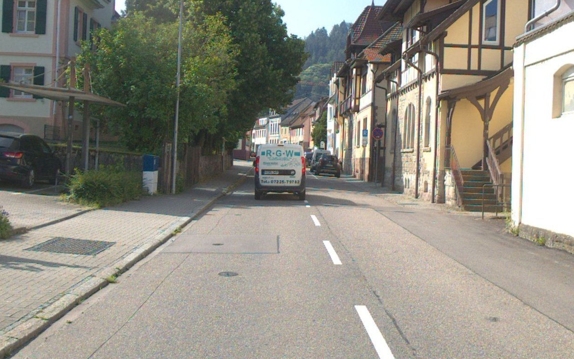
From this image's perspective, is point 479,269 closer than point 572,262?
Yes

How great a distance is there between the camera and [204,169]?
36.8 metres

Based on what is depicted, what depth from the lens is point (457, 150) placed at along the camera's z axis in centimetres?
2698

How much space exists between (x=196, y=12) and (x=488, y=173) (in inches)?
687

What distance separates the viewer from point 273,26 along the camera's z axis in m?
41.4

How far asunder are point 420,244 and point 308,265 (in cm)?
394

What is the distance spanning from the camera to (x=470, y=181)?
25.1 metres

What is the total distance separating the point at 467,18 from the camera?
26842 millimetres

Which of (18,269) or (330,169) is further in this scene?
(330,169)

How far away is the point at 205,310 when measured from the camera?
729cm

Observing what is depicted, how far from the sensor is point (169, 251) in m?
11.9

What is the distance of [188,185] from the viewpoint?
2909 cm

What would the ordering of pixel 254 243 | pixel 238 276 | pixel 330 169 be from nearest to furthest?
pixel 238 276, pixel 254 243, pixel 330 169

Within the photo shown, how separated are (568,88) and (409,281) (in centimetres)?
634

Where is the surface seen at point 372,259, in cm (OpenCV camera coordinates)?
(129, 115, 1135)

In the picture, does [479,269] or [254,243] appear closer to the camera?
[479,269]

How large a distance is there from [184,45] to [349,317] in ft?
67.5

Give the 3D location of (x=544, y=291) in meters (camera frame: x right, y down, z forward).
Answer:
(3.09, 1.28, 9.04)

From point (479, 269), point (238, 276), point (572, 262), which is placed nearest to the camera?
point (238, 276)

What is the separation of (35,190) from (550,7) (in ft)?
46.3

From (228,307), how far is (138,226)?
7.59 metres

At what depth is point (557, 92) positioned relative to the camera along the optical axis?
1387cm

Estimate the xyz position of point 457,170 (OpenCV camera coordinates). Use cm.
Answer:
(583, -29, 2555)
